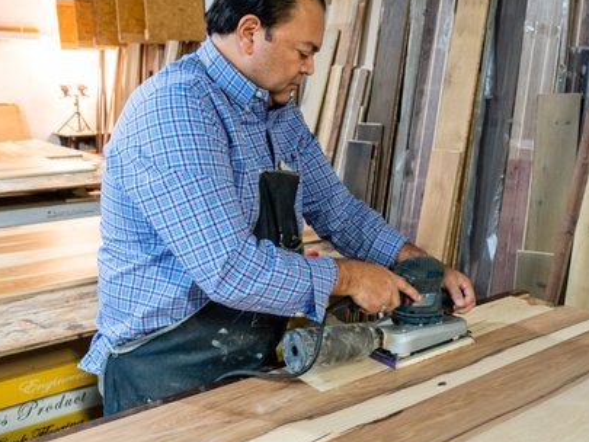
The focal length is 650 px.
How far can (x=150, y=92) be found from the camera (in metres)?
1.35

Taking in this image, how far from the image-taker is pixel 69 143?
23.7 feet

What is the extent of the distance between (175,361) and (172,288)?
213mm

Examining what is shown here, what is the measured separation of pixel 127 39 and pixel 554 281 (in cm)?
434

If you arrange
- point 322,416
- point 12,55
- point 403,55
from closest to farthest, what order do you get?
point 322,416 < point 403,55 < point 12,55

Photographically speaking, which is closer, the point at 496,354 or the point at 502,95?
the point at 496,354

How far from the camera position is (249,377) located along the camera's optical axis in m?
1.33

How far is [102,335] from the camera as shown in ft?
5.23

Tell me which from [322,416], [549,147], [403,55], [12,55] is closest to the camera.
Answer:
[322,416]

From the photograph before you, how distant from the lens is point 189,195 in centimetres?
126

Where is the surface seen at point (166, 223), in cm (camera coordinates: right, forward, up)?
(-25, 127, 0)

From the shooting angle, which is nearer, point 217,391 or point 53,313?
point 217,391

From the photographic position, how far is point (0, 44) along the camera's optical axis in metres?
6.84

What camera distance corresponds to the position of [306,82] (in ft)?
13.2

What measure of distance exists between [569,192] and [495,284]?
634mm

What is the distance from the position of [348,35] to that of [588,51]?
1.51m

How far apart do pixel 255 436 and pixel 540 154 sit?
210cm

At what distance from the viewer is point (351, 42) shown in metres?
3.69

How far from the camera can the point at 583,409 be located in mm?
1185

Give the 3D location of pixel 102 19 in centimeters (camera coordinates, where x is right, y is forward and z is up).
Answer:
(-177, 608, 187)

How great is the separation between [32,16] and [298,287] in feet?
21.7

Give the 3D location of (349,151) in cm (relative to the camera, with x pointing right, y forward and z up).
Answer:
(31, 356, 38)
